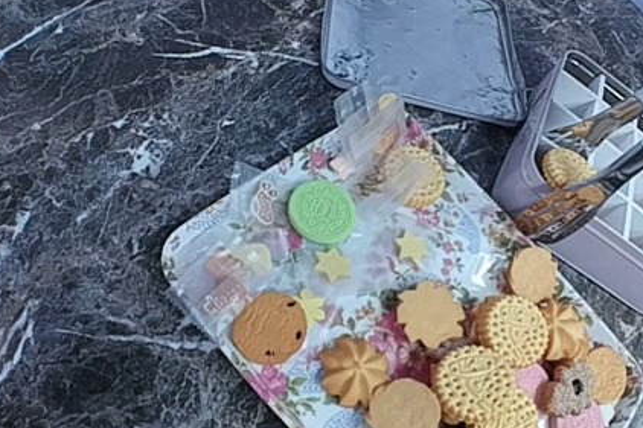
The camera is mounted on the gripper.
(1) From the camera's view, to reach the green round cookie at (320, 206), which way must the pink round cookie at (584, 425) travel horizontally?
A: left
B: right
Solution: A: left
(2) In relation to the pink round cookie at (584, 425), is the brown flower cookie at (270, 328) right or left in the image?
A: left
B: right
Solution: A: left
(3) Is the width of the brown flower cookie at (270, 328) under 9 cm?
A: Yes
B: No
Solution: A: Yes
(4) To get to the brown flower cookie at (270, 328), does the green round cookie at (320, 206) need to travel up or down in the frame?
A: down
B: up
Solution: A: down
